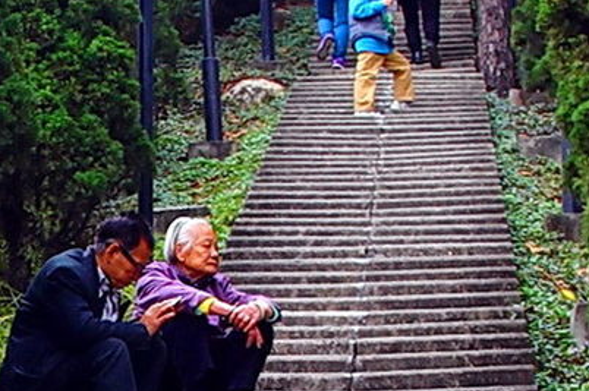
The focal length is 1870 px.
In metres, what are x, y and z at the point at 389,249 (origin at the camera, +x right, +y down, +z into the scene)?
(0.60, 0.34, 11.90)

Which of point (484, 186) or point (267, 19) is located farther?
point (267, 19)

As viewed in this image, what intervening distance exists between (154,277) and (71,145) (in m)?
3.17

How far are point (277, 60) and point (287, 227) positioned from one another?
5545mm

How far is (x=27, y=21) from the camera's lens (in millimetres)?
12406

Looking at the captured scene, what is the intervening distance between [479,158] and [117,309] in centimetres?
562

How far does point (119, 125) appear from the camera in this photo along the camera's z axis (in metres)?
12.4

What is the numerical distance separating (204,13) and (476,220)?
373cm

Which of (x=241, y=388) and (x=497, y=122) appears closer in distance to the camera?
(x=241, y=388)

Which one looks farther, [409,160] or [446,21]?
[446,21]

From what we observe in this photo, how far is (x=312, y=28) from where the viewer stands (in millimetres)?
19051

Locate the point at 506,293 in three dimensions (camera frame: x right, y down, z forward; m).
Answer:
(1.25, 0.58, 11.05)

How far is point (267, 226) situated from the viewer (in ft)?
40.5

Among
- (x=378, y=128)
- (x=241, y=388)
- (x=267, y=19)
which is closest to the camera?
(x=241, y=388)

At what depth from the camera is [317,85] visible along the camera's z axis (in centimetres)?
1617

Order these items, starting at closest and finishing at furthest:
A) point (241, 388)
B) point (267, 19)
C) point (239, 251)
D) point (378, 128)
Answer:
point (241, 388)
point (239, 251)
point (378, 128)
point (267, 19)

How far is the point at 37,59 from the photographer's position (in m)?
12.4

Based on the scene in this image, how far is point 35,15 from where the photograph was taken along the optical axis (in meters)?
12.4

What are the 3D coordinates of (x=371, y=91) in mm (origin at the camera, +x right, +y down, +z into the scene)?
(604, -817, 14703)

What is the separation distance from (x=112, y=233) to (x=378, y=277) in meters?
3.47

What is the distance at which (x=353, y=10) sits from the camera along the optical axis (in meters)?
14.4

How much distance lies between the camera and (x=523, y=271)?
11.7m

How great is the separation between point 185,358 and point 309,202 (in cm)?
403
